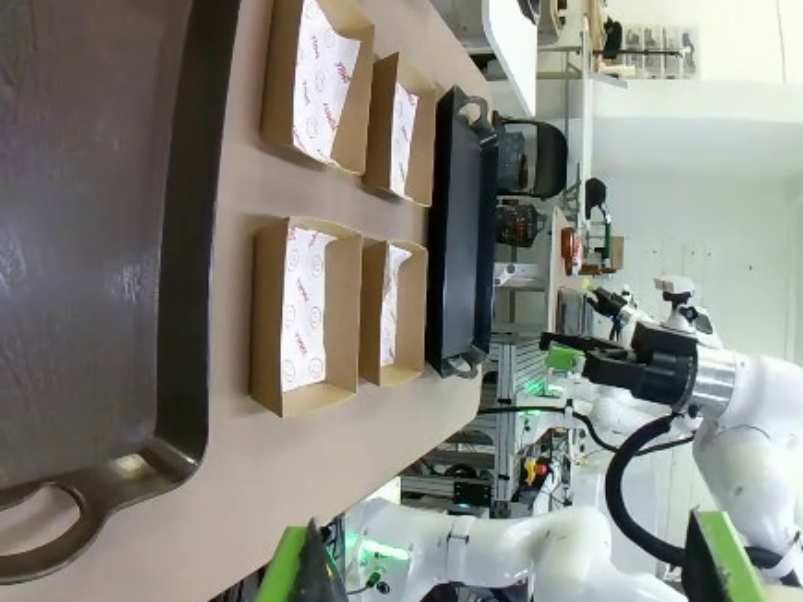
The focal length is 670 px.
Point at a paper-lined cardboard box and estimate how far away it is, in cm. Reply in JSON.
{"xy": [274, 392], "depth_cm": 45.6}
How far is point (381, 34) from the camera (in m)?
0.660
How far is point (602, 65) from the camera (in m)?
4.550
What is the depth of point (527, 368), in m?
2.637
